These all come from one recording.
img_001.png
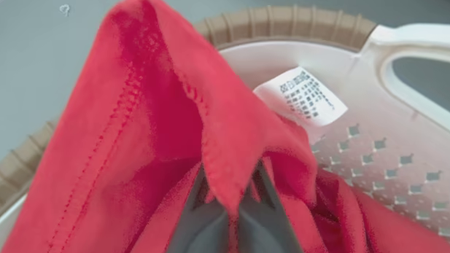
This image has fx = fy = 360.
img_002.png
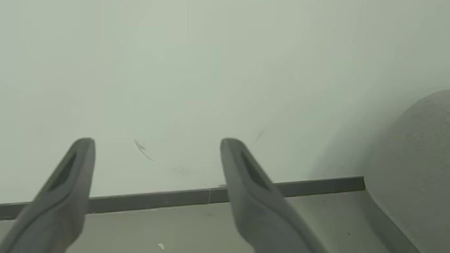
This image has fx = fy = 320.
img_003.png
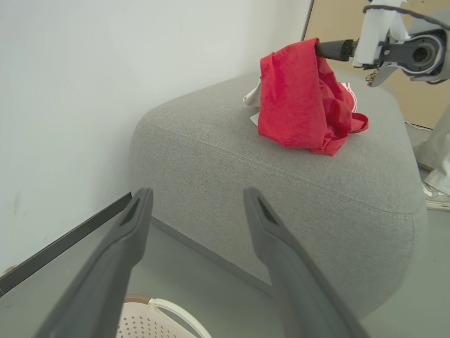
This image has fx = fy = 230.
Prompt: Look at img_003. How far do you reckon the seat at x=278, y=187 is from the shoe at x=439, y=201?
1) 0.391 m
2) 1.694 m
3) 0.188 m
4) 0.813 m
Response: 4

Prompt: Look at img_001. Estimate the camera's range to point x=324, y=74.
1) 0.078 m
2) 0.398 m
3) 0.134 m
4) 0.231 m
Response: 3

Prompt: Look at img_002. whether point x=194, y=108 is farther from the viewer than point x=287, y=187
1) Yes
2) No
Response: 2

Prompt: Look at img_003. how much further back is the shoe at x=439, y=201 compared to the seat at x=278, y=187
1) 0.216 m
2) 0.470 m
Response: 2

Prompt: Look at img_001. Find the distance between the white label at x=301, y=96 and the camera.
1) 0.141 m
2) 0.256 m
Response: 1

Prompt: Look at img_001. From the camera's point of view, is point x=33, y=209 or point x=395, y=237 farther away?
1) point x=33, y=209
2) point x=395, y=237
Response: 2

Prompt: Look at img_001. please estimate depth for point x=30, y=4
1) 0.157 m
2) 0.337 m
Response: 2

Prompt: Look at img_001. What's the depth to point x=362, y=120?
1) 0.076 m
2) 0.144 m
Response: 2

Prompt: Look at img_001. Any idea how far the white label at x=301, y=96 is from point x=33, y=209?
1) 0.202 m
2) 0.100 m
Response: 2

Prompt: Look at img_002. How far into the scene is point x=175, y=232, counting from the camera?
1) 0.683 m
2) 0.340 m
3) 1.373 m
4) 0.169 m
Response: 1

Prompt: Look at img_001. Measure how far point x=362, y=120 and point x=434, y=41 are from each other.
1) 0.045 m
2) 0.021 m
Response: 1

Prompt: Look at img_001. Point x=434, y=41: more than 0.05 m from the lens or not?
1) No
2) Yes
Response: 2

